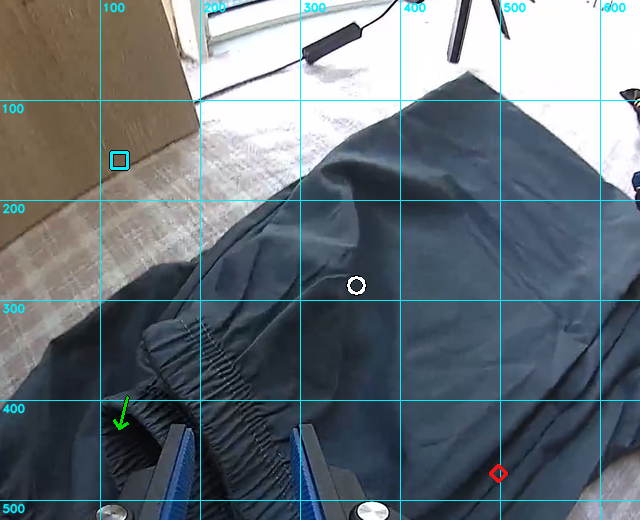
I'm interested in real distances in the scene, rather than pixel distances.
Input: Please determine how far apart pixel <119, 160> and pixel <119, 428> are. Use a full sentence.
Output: Pixel <119, 160> and pixel <119, 428> sit about 0.192 metres from each other.
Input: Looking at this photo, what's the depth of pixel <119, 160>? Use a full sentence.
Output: From the viewpoint of this photo, pixel <119, 160> is 0.250 metres away.
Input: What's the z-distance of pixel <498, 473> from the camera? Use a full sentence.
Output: Looking through the camera, pixel <498, 473> is about 0.157 metres away.
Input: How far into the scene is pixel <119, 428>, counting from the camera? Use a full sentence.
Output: The estimated depth of pixel <119, 428> from the camera is 0.126 metres.
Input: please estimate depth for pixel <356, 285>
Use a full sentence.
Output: The z-distance from the camera to pixel <356, 285> is 0.184 metres.
